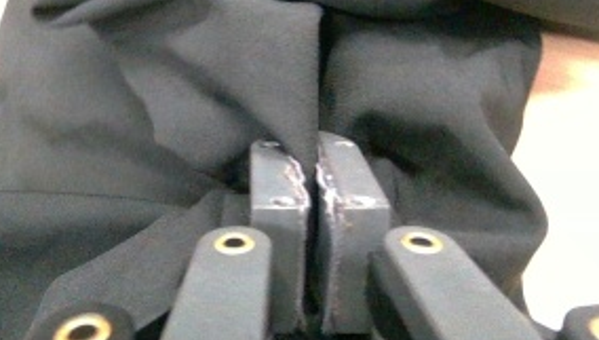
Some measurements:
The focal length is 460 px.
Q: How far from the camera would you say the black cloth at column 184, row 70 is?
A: 0.109 m
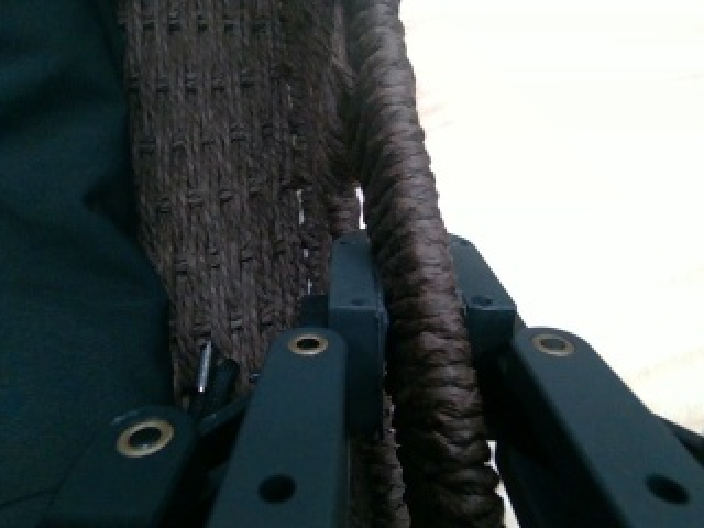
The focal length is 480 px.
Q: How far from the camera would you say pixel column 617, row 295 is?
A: 0.201 m
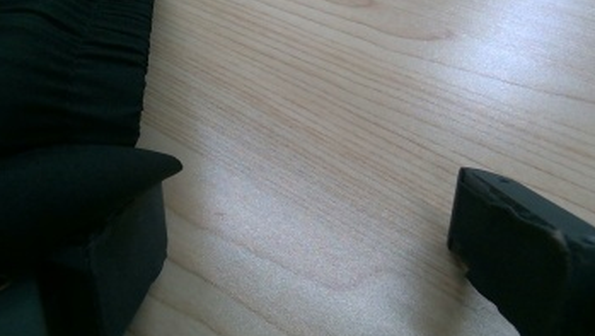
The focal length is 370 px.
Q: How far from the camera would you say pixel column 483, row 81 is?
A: 0.137 m
